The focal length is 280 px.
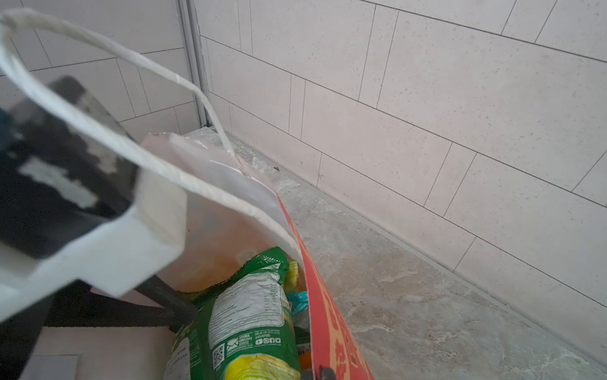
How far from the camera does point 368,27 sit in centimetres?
45.3

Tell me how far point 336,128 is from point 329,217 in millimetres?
166

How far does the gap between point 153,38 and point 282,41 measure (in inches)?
12.58

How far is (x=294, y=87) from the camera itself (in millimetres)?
601

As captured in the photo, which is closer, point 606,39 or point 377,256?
point 606,39

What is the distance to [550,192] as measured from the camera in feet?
1.197

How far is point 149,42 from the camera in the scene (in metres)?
0.691

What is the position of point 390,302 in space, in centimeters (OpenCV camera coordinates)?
(14.0, 17.0, 43.0)

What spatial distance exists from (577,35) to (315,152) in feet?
1.403

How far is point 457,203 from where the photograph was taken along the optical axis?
458 millimetres

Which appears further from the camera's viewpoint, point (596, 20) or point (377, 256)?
point (377, 256)

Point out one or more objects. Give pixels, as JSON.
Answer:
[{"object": "paper bag", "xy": [328, 324]}]

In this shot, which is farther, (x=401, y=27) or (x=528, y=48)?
(x=401, y=27)

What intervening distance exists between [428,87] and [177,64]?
60.9 centimetres

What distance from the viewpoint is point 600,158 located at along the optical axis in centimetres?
32.2

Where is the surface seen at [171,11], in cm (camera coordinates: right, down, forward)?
(-29.3, -36.8, 70.0)

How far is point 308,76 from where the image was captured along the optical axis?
56.6 centimetres

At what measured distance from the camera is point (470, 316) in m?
0.418
